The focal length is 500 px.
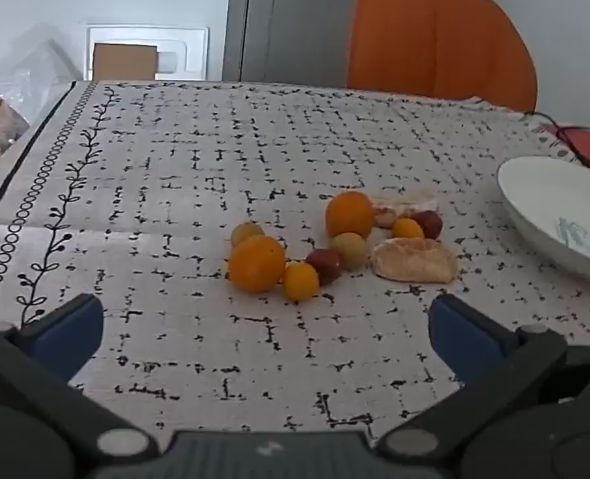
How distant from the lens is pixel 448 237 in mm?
408

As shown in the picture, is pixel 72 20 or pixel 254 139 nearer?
pixel 254 139

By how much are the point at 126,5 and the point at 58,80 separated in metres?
0.382

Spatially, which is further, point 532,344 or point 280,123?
point 280,123

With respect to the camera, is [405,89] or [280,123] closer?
[280,123]

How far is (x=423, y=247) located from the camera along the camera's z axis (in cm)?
36.2

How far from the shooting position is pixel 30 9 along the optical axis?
1494 mm

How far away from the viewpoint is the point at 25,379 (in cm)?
7.2

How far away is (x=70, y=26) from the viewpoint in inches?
61.84

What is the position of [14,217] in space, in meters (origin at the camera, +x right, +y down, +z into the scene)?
(-0.217, -0.012, 0.340)

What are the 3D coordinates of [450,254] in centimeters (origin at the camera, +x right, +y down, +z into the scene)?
(11.8, 1.3, 36.4)

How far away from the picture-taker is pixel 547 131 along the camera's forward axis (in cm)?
65.7

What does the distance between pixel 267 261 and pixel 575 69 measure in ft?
4.041

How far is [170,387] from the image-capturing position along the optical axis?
0.252 m

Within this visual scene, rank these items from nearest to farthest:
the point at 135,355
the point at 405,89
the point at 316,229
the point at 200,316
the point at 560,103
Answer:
1. the point at 135,355
2. the point at 200,316
3. the point at 316,229
4. the point at 405,89
5. the point at 560,103

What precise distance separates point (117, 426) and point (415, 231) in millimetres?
341

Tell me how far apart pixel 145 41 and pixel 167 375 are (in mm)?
1668

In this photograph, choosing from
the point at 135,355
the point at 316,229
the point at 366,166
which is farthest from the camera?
the point at 366,166

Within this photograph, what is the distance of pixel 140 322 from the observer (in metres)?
0.282

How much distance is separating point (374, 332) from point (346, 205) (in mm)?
106

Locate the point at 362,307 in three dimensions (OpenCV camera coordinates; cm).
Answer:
(4.5, 4.6, 32.6)

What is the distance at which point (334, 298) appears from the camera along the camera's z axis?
1.086 feet

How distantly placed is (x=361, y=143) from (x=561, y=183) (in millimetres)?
231
